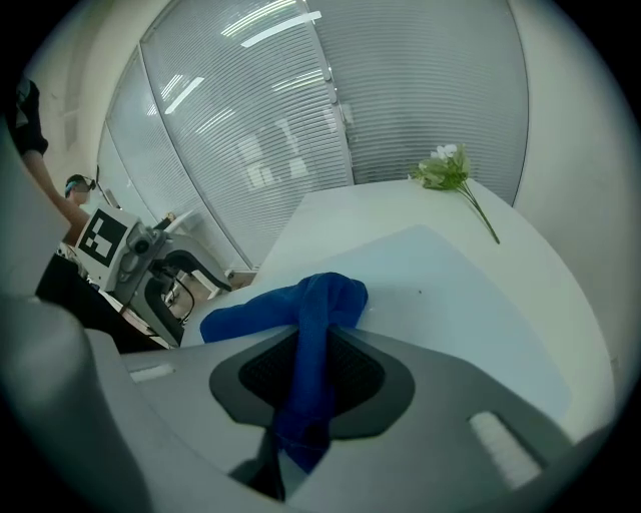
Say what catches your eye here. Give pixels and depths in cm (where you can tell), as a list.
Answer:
- pale flat board [471, 300]
- blue cloth [314, 300]: 10.5 cm

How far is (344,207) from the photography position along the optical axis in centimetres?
37.3

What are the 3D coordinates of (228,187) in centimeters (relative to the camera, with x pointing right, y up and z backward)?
(-61.1, 43.0, -89.3)

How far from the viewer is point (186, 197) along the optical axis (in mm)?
998

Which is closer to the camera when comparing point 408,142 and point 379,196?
point 379,196

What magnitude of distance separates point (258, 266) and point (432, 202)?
4.737ft

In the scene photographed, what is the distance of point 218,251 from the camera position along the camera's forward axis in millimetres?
1409

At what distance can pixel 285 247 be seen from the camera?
1.022 ft

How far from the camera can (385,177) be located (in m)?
0.674

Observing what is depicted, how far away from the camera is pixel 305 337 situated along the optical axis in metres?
0.095

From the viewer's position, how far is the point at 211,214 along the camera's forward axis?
107.7 cm

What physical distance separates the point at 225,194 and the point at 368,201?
100.8 cm

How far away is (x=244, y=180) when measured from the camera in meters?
0.839

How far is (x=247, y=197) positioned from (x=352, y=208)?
830 mm

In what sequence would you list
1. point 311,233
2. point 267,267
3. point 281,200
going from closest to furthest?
point 267,267
point 311,233
point 281,200

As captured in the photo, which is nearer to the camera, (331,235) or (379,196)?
(331,235)

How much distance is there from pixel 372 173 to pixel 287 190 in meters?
0.474

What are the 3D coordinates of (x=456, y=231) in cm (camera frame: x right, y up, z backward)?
(24.3, 3.4, -21.2)
